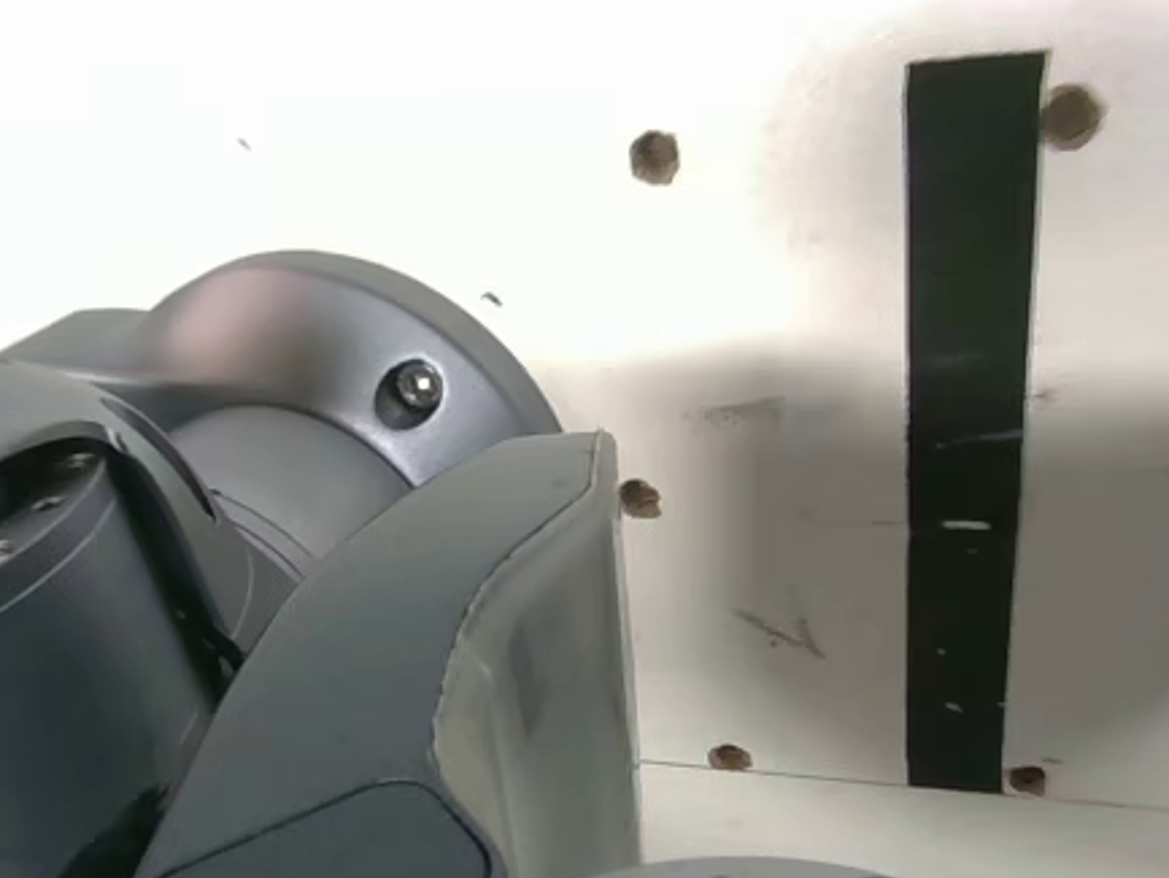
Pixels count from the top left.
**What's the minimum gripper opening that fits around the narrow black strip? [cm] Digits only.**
2.0

